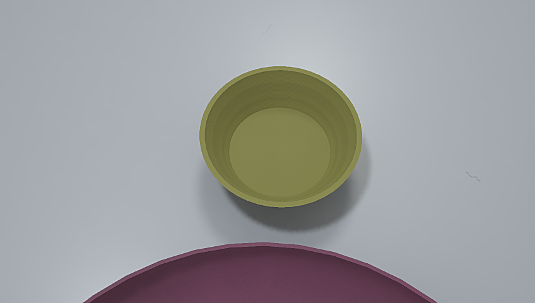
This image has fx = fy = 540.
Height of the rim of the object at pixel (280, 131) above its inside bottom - 1.8 cm
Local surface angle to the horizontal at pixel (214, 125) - 61 degrees
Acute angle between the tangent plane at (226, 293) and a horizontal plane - 30 degrees
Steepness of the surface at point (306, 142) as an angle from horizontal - 0 degrees
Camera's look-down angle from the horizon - 62 degrees
